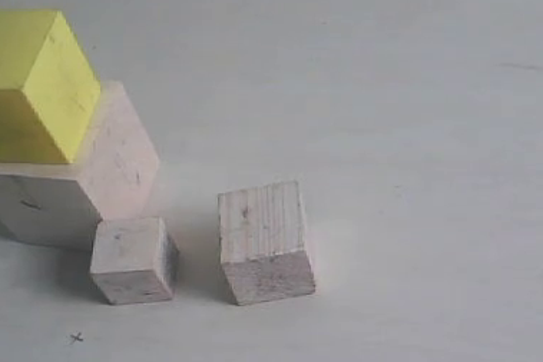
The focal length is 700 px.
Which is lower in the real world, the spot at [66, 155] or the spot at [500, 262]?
The spot at [500, 262].
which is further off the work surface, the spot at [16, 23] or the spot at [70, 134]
The spot at [16, 23].
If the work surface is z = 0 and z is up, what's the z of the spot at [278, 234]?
Roughly 48 millimetres.
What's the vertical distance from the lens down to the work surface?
Roughly 367 millimetres.
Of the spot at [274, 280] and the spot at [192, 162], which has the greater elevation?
The spot at [274, 280].
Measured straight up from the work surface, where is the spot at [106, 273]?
Roughly 37 millimetres.
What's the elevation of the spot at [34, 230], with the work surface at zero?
Roughly 18 millimetres.
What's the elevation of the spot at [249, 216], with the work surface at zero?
Roughly 48 millimetres.
